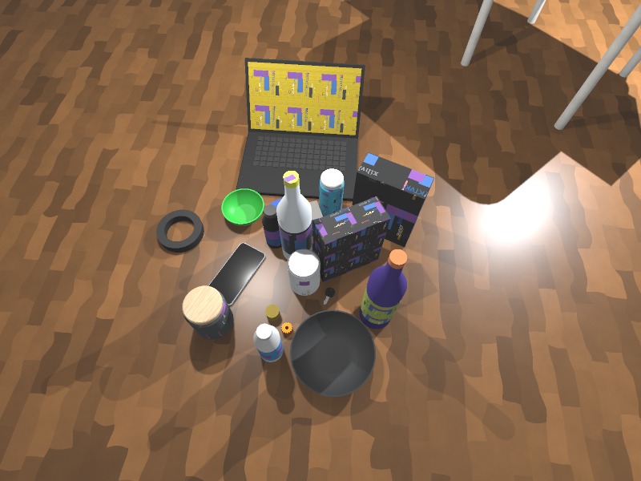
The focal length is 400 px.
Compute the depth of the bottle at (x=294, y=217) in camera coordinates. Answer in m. roughly 0.835 m
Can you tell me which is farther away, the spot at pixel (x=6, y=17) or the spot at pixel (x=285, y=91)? the spot at pixel (x=6, y=17)
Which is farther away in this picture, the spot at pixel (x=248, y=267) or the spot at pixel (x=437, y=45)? the spot at pixel (x=437, y=45)
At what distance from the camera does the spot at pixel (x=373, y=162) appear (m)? roughly 0.889 m
